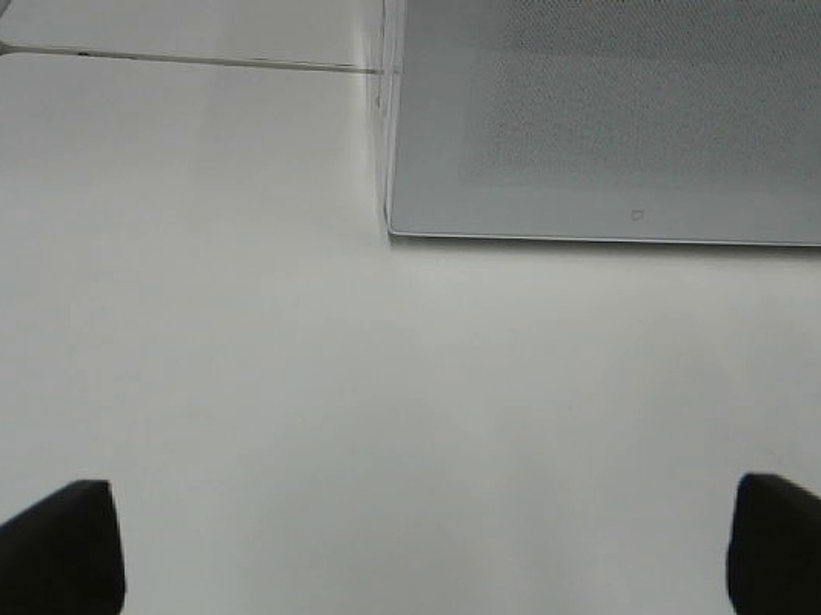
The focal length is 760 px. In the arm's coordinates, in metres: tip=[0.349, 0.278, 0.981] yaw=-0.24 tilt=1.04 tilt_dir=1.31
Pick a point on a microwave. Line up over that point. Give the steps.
Microwave: at (664, 122)
Going straight down, the gripper lands: below the image
Error right in the image ~ 0.154 m
Error up in the image ~ 0.339 m
Image right, in the arm's axes = (cos(yaw), sin(yaw)) = (cos(-0.24), sin(-0.24)) = (0.971, -0.238)
Image up, in the arm's axes = (-sin(yaw), cos(yaw)) = (0.238, 0.971)
Move = error right * image right + error up * image up = 0.154 * (0.971, -0.238) + 0.339 * (0.238, 0.971) = (0.230, 0.293) m
Target = tip + move = (0.349, 0.278) + (0.230, 0.293) = (0.579, 0.571) m
Distance to move = sqrt(0.230**2 + 0.293**2) = 0.372 m
Lined up already (within 0.02 m)? 0.372 >= 0.02, so no
